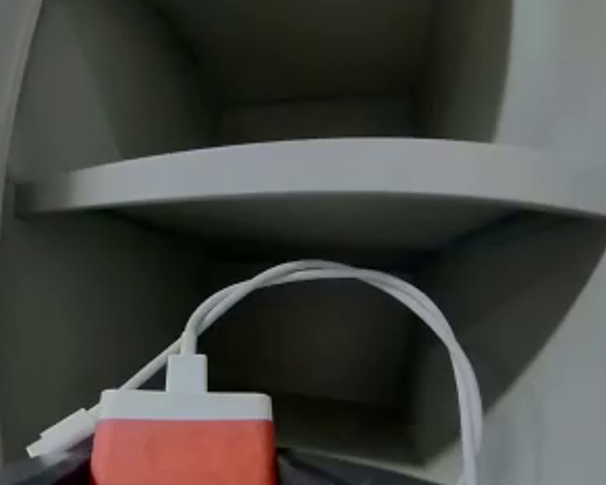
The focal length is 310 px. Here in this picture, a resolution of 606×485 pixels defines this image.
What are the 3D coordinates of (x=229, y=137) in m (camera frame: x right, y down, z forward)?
(-0.108, -0.168, 0.488)

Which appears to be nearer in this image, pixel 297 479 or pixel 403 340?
pixel 297 479

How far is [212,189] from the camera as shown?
12.0 cm

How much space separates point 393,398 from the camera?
42.8 cm

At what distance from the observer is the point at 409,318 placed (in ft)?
1.453

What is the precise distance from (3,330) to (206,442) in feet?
0.480

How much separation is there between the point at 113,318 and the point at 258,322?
0.861 feet

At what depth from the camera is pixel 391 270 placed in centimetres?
45.7

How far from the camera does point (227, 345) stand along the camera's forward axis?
463 mm

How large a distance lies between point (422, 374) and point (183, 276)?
0.307 meters

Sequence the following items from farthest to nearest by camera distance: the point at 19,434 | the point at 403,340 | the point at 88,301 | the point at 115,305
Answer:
the point at 403,340, the point at 115,305, the point at 88,301, the point at 19,434

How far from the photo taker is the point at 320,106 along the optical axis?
484 millimetres

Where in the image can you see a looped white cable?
(368, 276)

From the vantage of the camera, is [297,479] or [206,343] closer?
[297,479]

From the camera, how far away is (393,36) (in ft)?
1.155

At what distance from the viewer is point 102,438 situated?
0.206 feet

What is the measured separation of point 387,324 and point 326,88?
1.122ft

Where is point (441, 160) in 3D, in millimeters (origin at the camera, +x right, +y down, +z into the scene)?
(48, -28, 113)
